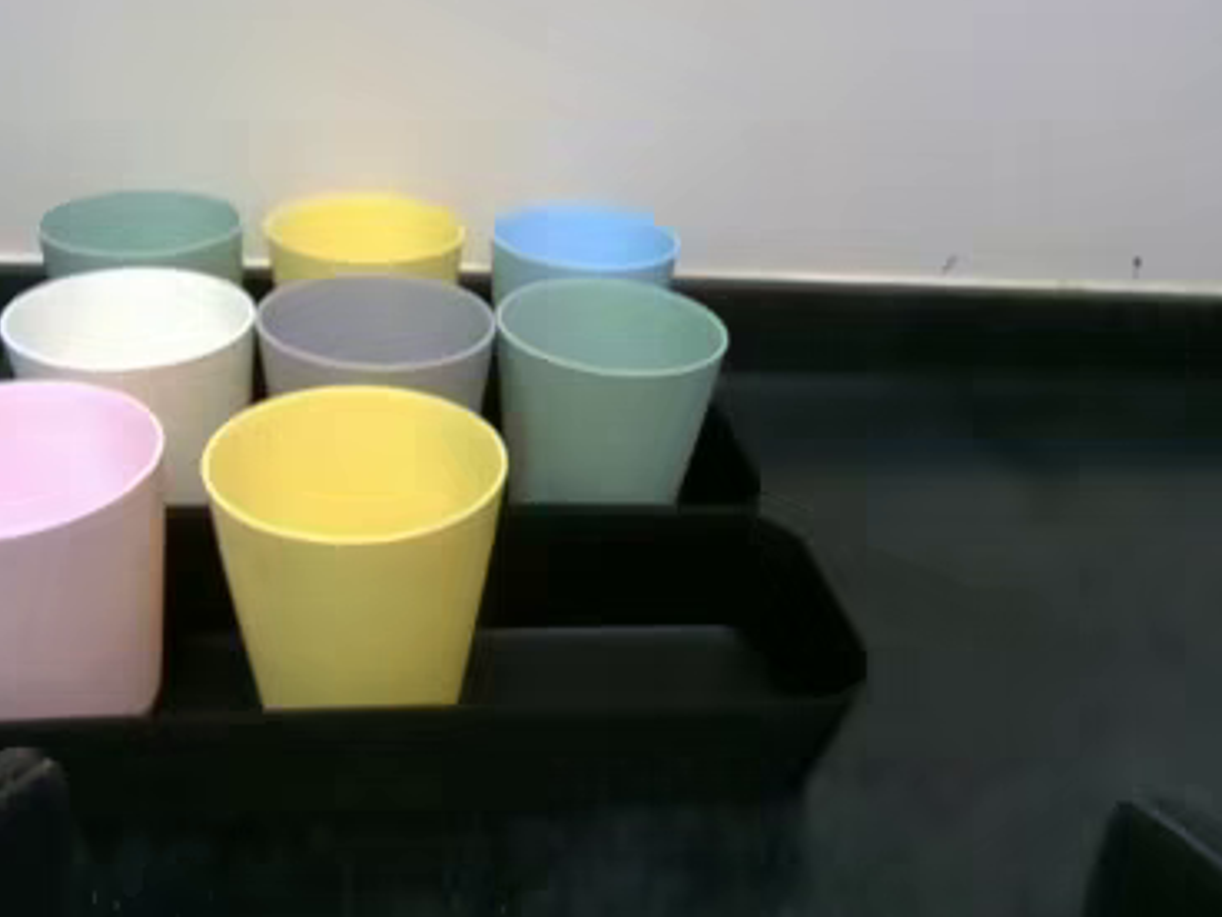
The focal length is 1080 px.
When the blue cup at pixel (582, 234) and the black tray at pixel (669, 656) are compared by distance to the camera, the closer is the black tray.
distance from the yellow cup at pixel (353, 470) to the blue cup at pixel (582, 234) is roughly 7.5 in
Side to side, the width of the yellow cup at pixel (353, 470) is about 2.5 in.
